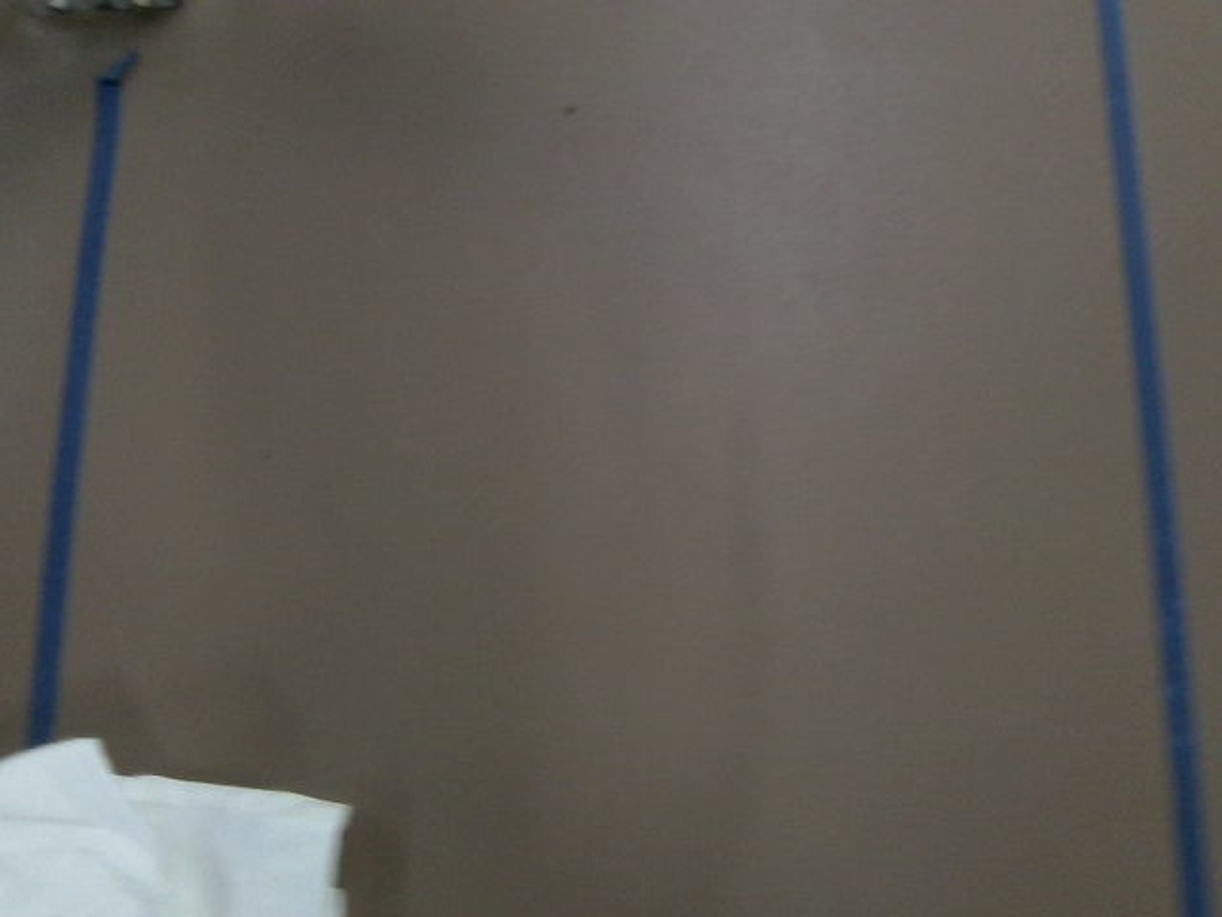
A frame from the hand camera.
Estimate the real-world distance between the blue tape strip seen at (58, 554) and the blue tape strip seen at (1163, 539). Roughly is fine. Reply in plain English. Roughly 0.40 meters.
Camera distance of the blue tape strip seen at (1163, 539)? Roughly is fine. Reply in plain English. It's 0.32 meters away.
